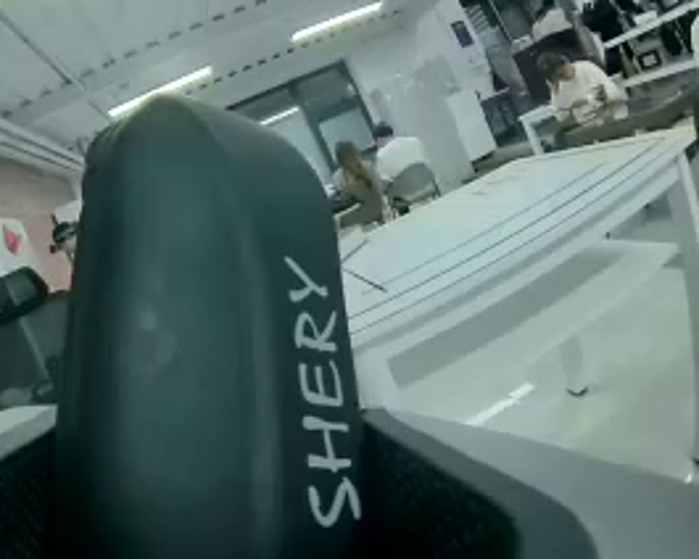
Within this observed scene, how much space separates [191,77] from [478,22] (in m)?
4.298

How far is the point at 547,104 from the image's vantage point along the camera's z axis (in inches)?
120.37

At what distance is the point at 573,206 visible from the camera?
616mm

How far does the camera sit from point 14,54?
6.490ft

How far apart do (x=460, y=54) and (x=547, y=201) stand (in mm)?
5863

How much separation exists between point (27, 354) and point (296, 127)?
14.981ft

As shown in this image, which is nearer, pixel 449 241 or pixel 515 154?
pixel 449 241

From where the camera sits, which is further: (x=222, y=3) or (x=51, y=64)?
(x=222, y=3)

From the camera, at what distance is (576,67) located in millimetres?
2395

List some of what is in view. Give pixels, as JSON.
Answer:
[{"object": "case", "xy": [201, 446]}]

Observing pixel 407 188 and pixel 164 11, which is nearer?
pixel 164 11

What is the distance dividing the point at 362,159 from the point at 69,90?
296.5 centimetres

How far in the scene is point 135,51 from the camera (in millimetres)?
3061

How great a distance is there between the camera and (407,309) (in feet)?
1.787

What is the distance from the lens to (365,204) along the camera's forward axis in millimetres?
3685

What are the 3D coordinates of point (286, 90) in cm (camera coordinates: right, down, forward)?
(-75.3, -251.3, 491.3)

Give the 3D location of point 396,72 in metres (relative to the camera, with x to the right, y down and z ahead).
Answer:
(0.790, -2.858, 5.287)

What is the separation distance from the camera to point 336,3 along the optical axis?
398.7cm
